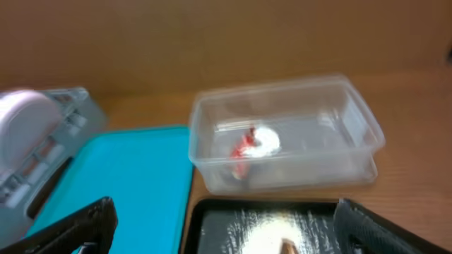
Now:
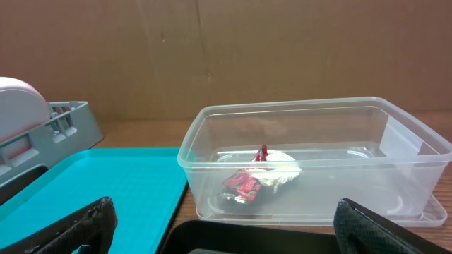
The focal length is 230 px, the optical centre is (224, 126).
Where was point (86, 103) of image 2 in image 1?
[87, 93]
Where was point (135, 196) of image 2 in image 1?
[155, 176]
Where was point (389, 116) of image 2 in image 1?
[349, 98]
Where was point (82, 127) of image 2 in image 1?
[90, 117]
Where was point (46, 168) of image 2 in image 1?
[72, 158]
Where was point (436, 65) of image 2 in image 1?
[400, 31]
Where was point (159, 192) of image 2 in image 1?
[174, 171]
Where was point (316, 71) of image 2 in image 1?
[295, 42]
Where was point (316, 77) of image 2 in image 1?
[295, 47]
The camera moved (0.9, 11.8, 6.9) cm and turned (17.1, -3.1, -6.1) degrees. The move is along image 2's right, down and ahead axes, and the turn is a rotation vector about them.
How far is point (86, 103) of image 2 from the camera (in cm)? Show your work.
Same point in image 1: (87, 93)
Lens distortion: small
Corrected for the turn = (87, 93) rotated by (-17.1, 3.1, 6.1) degrees = (105, 149)
Shift in y = 149 - 103 = 46 px
Pixels from centre = 149 - 126 = 23 px
Depth = (focal length · move down - pixels from centre · move ahead) / shift = (230 · 11.8 - 23 · 6.9) / 46 = (2714 - 158.7) / 46 = 2555.3 / 46 = 55.6 cm
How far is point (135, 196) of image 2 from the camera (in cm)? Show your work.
Same point in image 1: (155, 176)
Lens distortion: small
Corrected for the turn = (155, 176) rotated by (-17.1, 3.1, 6.1) degrees = (152, 245)
Shift in y = 245 - 196 = 49 px
Pixels from centre = 245 - 126 = 119 px
Depth = (focal length · move down - pixels from centre · move ahead) / shift = (230 · 11.8 - 119 · 6.9) / 49 = (2714 - 821.1) / 49 = 1892.9 / 49 = 38.6 cm
